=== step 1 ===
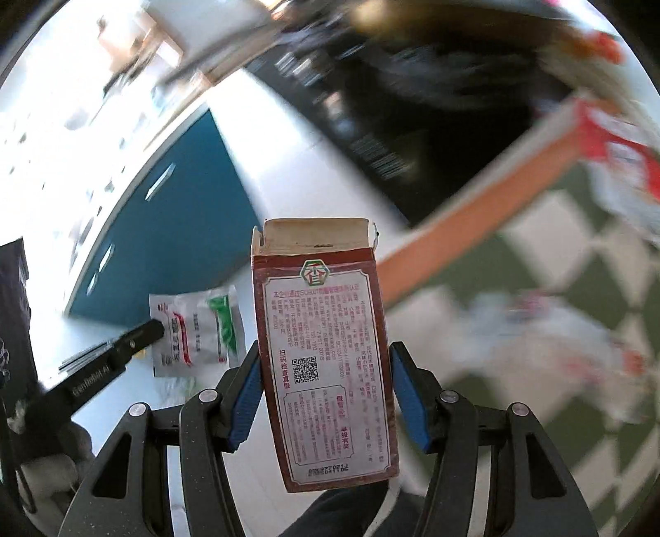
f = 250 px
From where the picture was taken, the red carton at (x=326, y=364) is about 3.9 in away.
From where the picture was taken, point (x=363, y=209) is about 8.0 in away.
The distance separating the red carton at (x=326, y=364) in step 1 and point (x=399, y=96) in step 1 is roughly 11.0 in.
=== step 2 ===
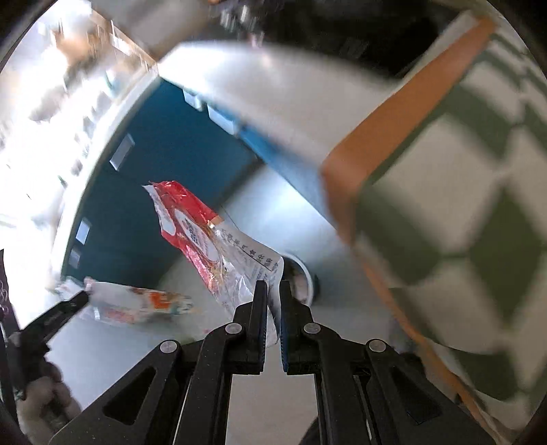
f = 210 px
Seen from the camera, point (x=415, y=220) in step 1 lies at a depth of 7.2 in.
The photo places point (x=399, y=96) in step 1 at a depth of 8.7 in.
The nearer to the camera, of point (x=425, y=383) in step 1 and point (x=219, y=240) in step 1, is point (x=425, y=383) in step 1.
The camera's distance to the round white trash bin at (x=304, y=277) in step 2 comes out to 25.7 in.
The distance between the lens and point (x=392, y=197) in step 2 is 3.7 in.
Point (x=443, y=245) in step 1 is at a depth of 6.6 in.
